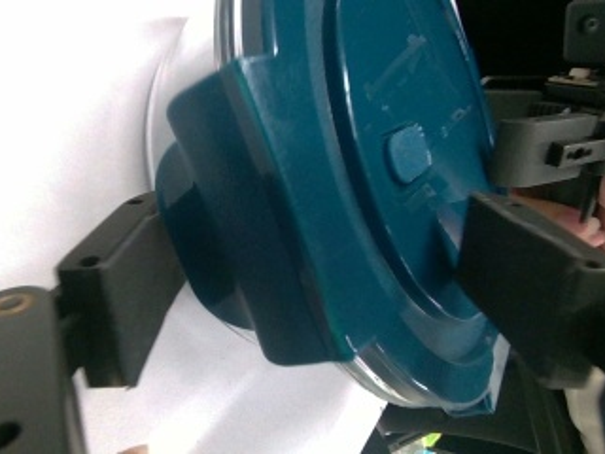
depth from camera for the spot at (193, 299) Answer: It's 12.2cm away.
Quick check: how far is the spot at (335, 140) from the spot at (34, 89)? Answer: I'd say 8.0cm.
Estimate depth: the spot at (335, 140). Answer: It's about 6.7cm away.
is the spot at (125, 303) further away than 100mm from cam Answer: no
